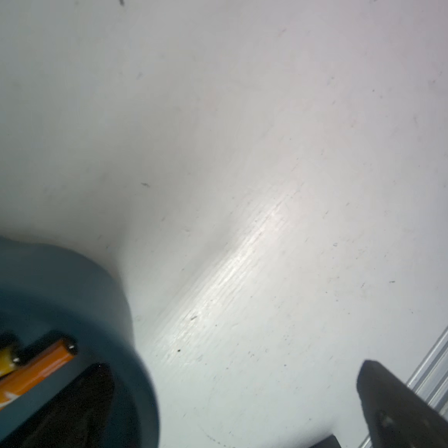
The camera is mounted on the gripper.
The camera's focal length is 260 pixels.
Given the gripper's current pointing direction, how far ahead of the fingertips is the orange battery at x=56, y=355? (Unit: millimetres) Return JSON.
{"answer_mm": 15}
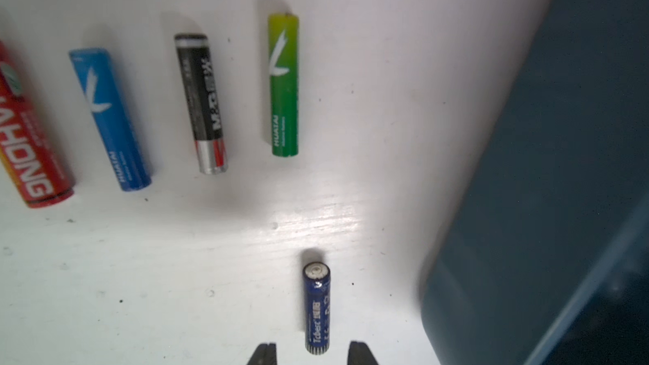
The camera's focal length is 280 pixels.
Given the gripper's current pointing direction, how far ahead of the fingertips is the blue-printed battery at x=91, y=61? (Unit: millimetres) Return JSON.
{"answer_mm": 28}
